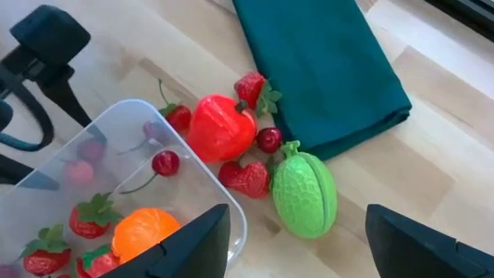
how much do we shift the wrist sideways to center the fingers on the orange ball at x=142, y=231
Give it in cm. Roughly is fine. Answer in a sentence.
To line the gripper up with the orange ball at x=142, y=231, it needs to move 11 cm left.
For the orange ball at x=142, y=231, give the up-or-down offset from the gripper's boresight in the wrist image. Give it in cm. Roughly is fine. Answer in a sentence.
Looking through the wrist camera, the vertical separation between the gripper's forward line and the orange ball at x=142, y=231 is 7 cm down.
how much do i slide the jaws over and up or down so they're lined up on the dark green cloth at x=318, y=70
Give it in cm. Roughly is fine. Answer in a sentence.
Depth aside, aligning with the dark green cloth at x=318, y=70 needs a move of 3 cm right and 4 cm up.
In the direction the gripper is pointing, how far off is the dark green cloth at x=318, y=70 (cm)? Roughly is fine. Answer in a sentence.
The along-axis distance from the fingertips to the dark green cloth at x=318, y=70 works out to 21 cm.
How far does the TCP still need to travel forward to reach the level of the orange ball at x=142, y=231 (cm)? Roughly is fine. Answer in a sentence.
In the gripper's forward direction, the gap from the tips to the orange ball at x=142, y=231 measures 10 cm.
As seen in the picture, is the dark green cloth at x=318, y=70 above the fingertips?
Yes.
